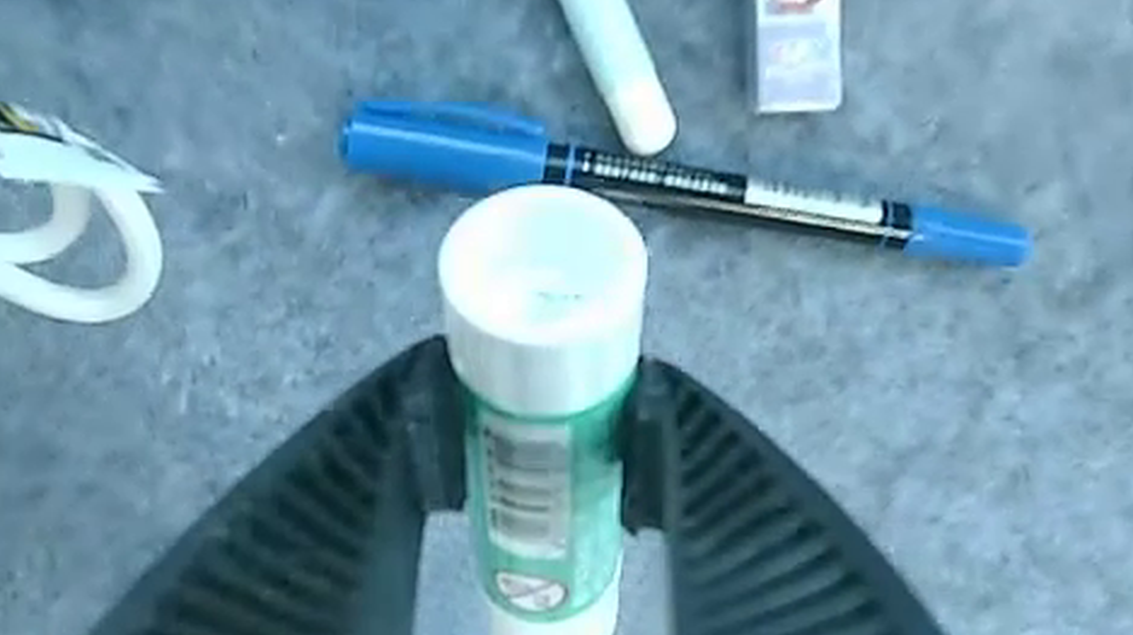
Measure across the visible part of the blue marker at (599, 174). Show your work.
True size ≈ 13.9 cm
Edge pixels: (347, 123), (1023, 261)
Size in pixels = sqrt((1023 - 347)^2 + (261 - 123)^2) = 690 px
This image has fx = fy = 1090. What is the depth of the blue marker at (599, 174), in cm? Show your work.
Depth = focal length * true size / size in pixels = 1090 * 13.9 / 690 = 22.0 cm
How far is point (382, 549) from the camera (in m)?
0.10
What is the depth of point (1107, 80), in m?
0.23
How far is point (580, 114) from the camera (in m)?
0.22
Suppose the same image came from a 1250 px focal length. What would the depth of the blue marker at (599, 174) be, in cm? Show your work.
Depth = focal length * true size / size in pixels = 1250 * 13.9 / 690 = 25.2 cm
